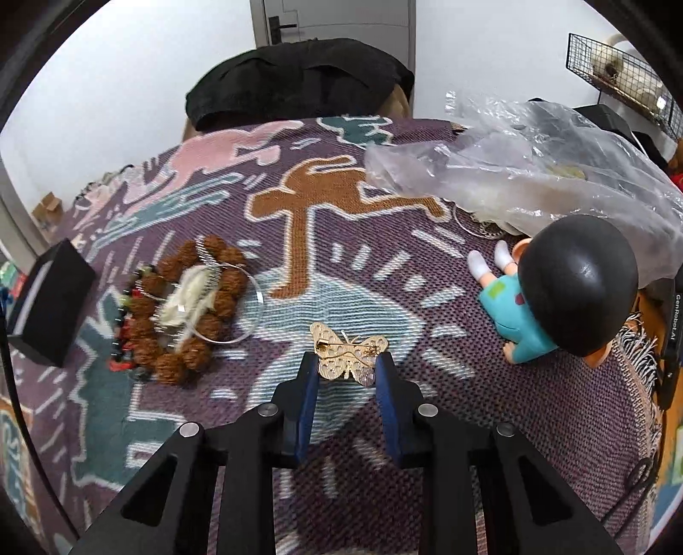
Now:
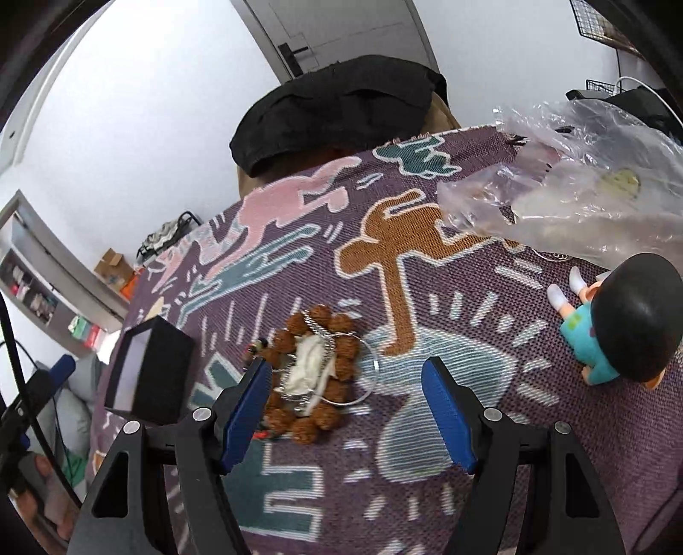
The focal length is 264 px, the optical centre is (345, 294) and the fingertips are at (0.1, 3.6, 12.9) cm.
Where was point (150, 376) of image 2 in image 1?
[44, 303]
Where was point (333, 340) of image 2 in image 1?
[219, 271]
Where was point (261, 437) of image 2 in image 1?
[126, 370]
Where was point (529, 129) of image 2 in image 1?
[478, 114]
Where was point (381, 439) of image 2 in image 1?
[253, 391]
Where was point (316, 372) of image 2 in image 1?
[192, 301]
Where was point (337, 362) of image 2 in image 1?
[218, 294]
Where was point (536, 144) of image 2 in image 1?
[482, 131]
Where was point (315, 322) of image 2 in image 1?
[206, 251]
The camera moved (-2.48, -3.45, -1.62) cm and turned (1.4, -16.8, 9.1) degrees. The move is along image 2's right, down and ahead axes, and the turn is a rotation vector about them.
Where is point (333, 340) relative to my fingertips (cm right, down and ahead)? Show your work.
Same point in image 1: (219, 271)
Lens distortion: small
Corrected for the turn = (219, 271) rotated by (-1.4, 16.8, -9.1) degrees = (303, 292)
Shift in y = 292 − 340 = -48 px
Pixels from centre = 292 − 294 = -2 px
Depth = (focal length × move down − pixels from centre × move ahead) ÷ shift = (264 × (-3.45) − (-2) × (-1.62)) ÷ (-48) = (-910.8 − 3.24) ÷ (-48) = -914.04 ÷ (-48) = 19.0 cm
Right of the camera = (x − centre x) × depth ÷ focal length = (333 − 345) × 19.0 ÷ 264 = -0.9 cm
Down from the camera = (y − centre y) × depth ÷ focal length = (340 − 294) × 19.0 ÷ 264 = 3.3 cm
Offset = (right, down, depth) − fingertips = (-0.9, 3.3, 19.0) − (0.1, 3.6, 12.9) = (-1.0, -0.3, 6.1) cm
Between the fingers? no
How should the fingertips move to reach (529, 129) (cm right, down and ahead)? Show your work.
Same point in image 1: (478, 114)
Lens distortion: too large to triangulate
Depth ≈ 16.6 cm
Right of the camera ≈ 17.4 cm
Down from the camera ≈ -15.6 cm
Offset = (right, down, depth) − fingertips = (17.4, -15.6, 16.6) − (0.1, 3.6, 12.9) = (17.3, -19.2, 3.7) cm
Between the fingers? no
